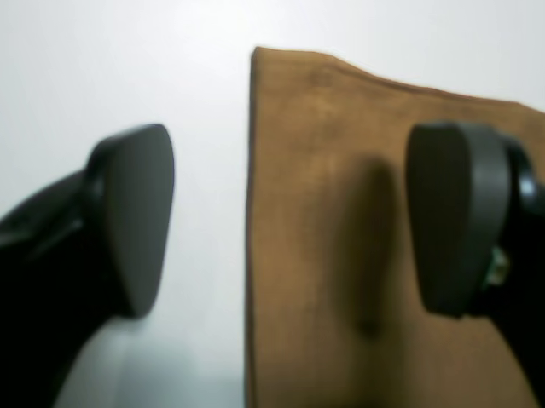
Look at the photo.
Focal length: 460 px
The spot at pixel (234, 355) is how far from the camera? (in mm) about 137 mm
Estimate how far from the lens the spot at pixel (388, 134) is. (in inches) about 5.3 in
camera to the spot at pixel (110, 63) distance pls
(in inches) about 4.8 in
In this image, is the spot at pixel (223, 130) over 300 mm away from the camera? no
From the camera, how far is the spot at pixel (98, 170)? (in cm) about 8.0 cm
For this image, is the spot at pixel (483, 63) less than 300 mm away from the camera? yes
